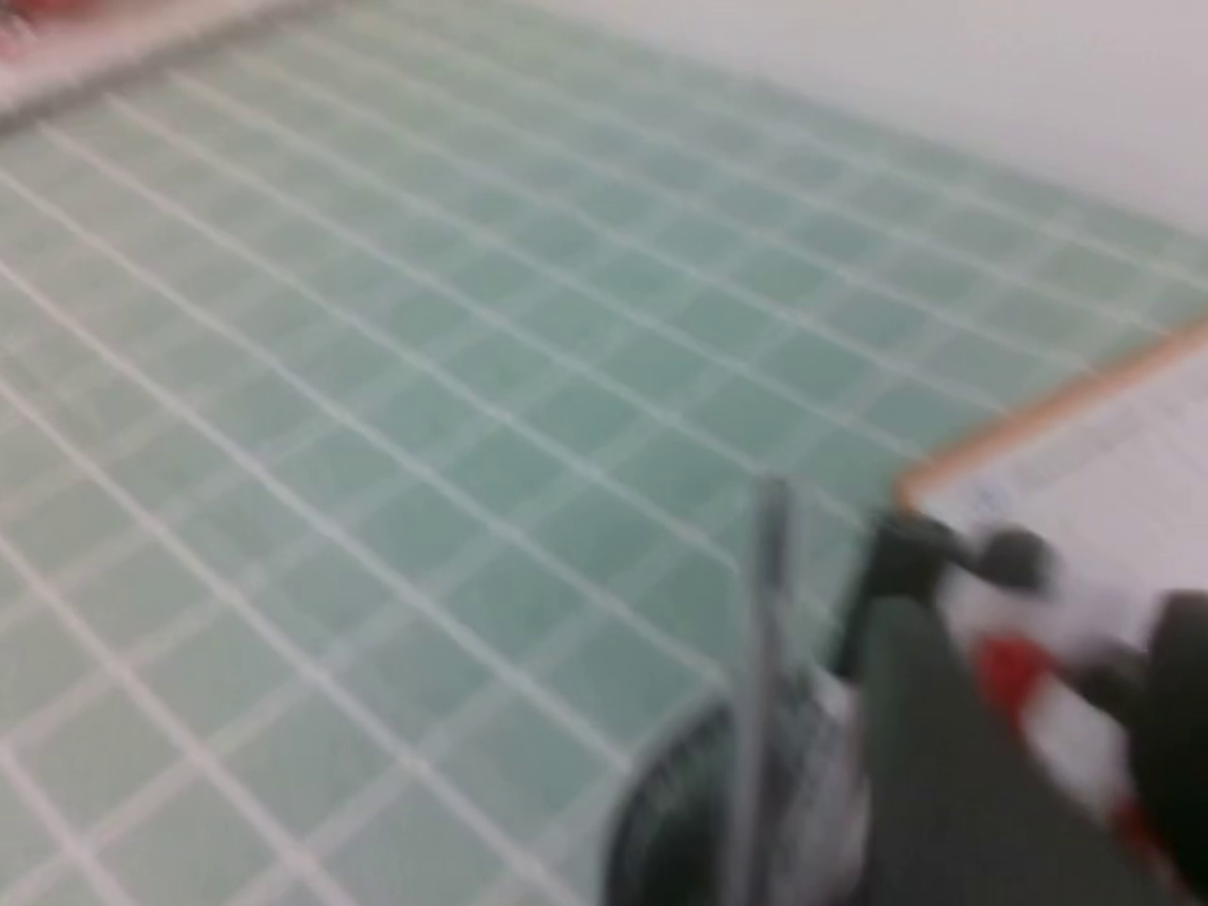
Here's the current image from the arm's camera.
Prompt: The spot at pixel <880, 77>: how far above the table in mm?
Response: 24

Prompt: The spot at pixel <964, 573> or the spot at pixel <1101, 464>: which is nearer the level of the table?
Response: spot at pixel <1101, 464>

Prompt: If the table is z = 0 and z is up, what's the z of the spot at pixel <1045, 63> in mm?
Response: 55

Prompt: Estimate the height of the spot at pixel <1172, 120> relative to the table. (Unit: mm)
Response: 47

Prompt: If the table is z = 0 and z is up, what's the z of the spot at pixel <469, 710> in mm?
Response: 0

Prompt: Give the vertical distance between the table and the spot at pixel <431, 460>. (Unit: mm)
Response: 0

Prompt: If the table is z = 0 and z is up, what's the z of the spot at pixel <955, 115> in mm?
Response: 17

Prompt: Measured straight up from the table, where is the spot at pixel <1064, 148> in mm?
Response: 20

